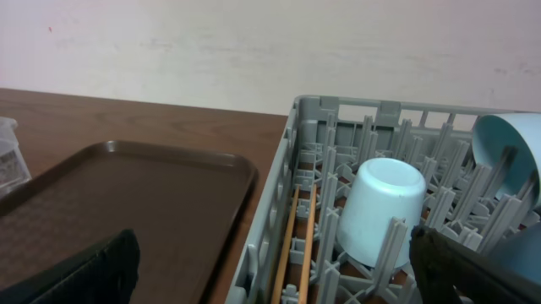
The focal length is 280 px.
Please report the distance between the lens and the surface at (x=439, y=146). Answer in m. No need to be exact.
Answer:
0.42
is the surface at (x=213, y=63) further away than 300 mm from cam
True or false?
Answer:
true
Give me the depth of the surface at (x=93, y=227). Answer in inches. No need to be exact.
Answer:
13
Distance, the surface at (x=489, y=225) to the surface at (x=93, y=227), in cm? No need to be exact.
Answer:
43
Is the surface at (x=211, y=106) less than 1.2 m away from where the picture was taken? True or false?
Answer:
true
